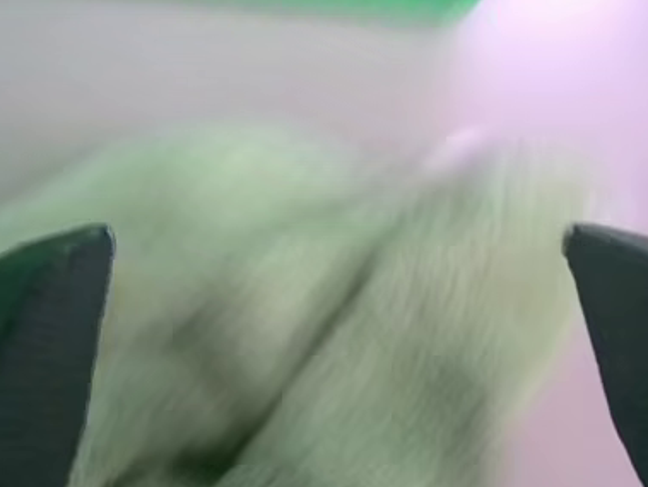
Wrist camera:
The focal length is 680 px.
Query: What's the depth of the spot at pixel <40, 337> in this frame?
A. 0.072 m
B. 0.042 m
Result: A. 0.072 m
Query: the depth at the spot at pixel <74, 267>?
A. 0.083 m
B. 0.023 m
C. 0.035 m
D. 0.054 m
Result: A. 0.083 m
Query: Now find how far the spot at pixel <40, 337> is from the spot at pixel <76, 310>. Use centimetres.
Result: 1.2 cm
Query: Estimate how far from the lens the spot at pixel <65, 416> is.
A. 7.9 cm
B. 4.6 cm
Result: A. 7.9 cm
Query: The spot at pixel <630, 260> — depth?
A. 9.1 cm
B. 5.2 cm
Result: A. 9.1 cm
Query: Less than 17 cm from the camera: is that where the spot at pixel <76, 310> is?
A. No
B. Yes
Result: B. Yes
